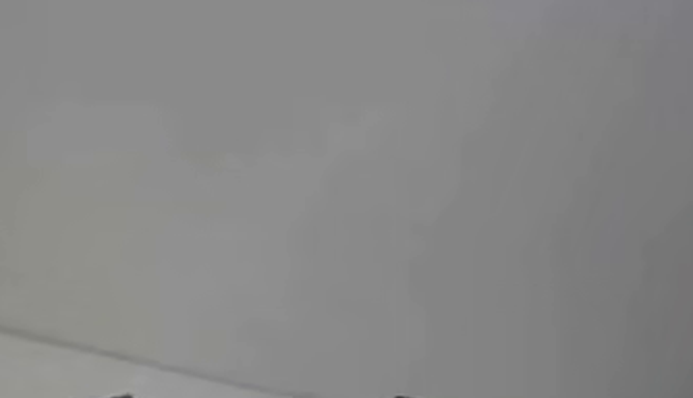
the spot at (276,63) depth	52.6 centimeters
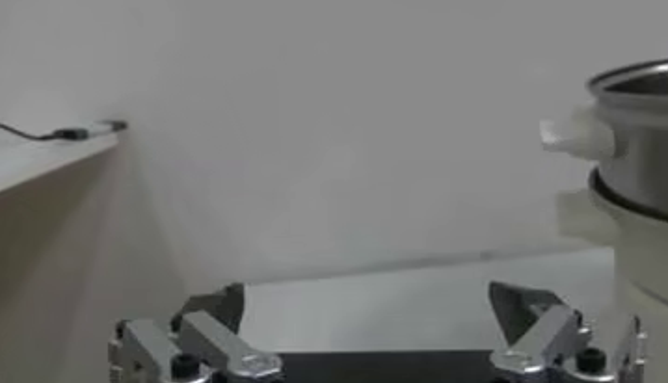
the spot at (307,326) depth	62.0 centimeters
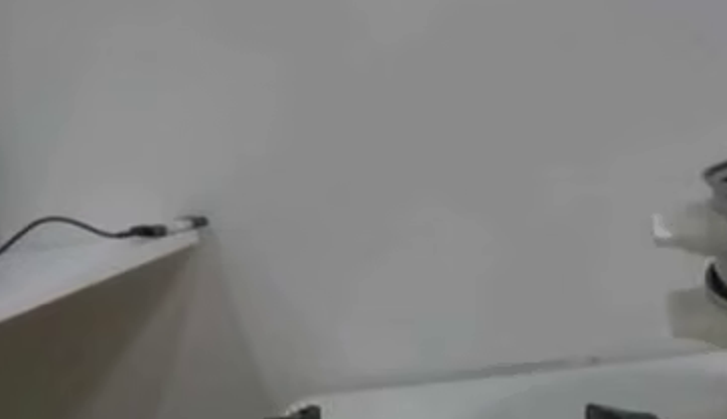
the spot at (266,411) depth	79.2 centimeters
